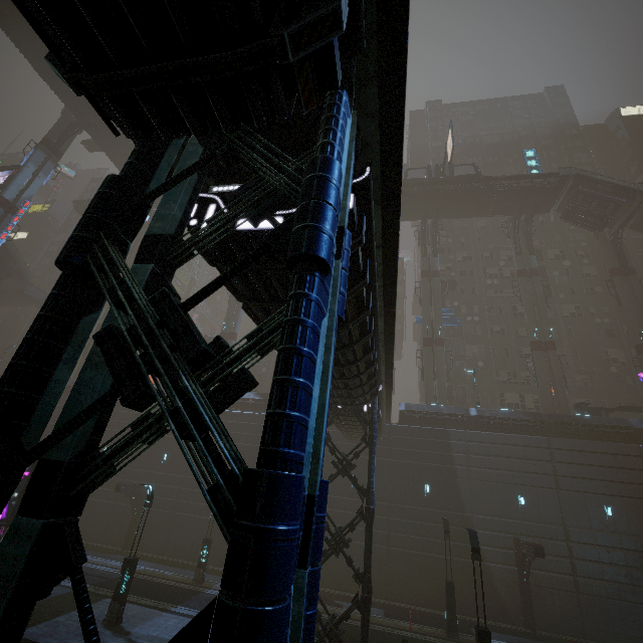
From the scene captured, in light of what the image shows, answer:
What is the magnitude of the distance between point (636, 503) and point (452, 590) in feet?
50.3

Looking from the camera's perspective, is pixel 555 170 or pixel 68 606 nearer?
pixel 68 606

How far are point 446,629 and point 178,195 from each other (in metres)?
24.8

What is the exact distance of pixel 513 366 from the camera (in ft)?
127

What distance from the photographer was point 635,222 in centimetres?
3450

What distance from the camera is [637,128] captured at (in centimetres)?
5147

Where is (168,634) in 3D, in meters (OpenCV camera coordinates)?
(-6.78, 13.84, 14.22)

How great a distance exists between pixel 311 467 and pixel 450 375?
39.1 meters

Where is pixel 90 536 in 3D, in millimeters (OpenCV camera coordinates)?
(-20081, 18681, 28000)

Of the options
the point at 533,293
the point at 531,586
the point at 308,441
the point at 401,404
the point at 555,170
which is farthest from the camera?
the point at 555,170

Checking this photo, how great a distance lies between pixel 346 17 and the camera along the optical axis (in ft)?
10.8

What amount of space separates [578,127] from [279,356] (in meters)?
73.7

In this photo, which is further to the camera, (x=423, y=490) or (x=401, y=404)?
(x=401, y=404)

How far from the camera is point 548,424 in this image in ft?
85.3

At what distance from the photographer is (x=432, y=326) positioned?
119 feet

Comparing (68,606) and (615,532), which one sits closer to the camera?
(68,606)

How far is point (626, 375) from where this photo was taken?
36.2 metres

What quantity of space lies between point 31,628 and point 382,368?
18.5 m

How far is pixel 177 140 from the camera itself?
15.8 ft

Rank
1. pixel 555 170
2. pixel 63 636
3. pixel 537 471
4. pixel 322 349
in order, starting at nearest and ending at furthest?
1. pixel 322 349
2. pixel 63 636
3. pixel 537 471
4. pixel 555 170

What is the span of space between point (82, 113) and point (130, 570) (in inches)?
1790

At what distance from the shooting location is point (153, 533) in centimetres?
2717

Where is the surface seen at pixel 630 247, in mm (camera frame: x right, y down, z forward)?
(41500, -9920, 43188)
